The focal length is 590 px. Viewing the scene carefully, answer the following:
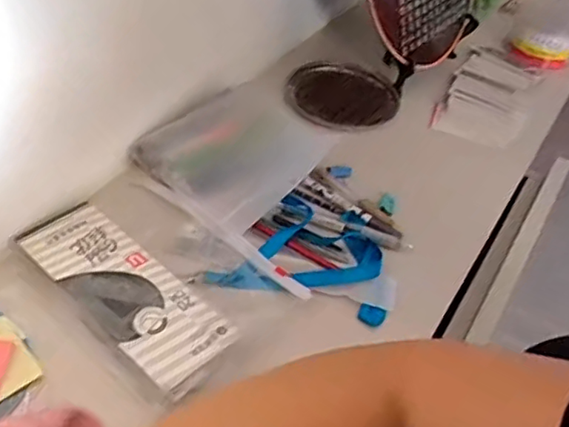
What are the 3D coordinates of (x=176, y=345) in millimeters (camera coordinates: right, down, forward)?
(-84, 103, 455)

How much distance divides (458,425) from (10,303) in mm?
371

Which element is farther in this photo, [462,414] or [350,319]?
[350,319]

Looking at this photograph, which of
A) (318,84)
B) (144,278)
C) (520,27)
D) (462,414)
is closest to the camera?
(462,414)

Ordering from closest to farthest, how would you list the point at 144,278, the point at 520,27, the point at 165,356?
1. the point at 165,356
2. the point at 144,278
3. the point at 520,27

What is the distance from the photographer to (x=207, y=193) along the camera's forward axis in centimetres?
58.1

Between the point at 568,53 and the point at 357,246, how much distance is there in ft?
1.451

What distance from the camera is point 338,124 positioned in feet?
2.357

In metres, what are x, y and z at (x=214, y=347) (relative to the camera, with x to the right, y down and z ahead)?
(-0.055, 0.105, 0.459)

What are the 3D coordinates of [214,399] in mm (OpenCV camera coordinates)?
(-36, 96, 303)

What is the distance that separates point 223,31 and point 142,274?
0.342 m

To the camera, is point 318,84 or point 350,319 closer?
point 350,319

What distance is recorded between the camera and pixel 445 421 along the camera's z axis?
0.295m

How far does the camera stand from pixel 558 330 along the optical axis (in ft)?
4.240

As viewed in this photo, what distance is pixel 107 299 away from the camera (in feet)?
1.571

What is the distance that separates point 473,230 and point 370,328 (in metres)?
0.295

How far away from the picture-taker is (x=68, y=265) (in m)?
0.499

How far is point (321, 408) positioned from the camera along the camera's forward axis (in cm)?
30.6

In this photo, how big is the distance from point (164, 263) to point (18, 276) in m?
0.128

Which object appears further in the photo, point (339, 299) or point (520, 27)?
point (520, 27)

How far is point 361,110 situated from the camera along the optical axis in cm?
74.0

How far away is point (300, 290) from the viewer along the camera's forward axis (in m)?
0.525

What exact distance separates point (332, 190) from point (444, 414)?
36.1 cm
